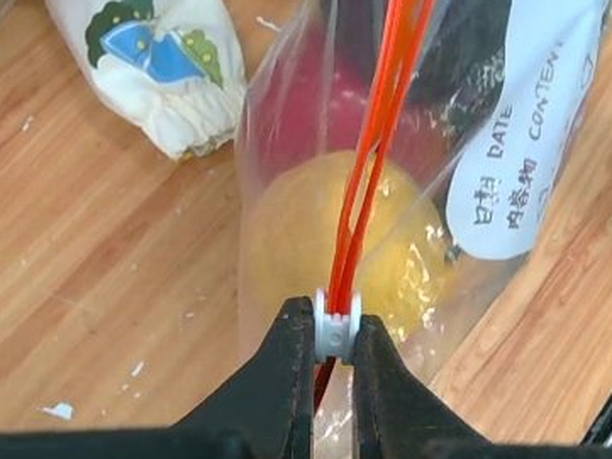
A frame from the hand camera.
true distance the spot at pixel (x=2, y=381) to the spot at pixel (x=100, y=315):
2.2 inches
depth to the spot at pixel (x=477, y=261):
6.3 inches
d(the spot at pixel (x=402, y=383), the spot at pixel (x=606, y=370)):
12.8 inches
the spot at pixel (x=2, y=381) depth estimate:
13.3 inches
estimated 3D distance, the spot at pixel (x=367, y=278) to the spot at pixel (x=48, y=298):
9.8 inches
